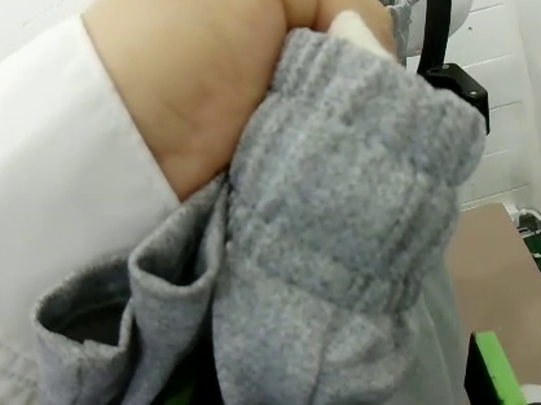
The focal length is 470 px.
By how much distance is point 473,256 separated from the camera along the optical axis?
0.698 m

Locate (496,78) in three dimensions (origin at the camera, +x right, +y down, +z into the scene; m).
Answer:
(0.822, -0.454, 1.531)

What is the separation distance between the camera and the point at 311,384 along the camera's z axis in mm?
93

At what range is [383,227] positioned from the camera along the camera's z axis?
0.322 feet

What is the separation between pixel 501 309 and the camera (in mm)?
585

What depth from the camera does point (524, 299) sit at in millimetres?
581

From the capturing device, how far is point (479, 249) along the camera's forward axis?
27.81 inches

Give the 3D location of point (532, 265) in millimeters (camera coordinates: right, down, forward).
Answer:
(393, 97, 624)

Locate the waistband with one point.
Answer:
(355, 181)

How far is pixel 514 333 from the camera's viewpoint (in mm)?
541

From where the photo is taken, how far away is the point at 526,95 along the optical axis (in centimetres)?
153.4
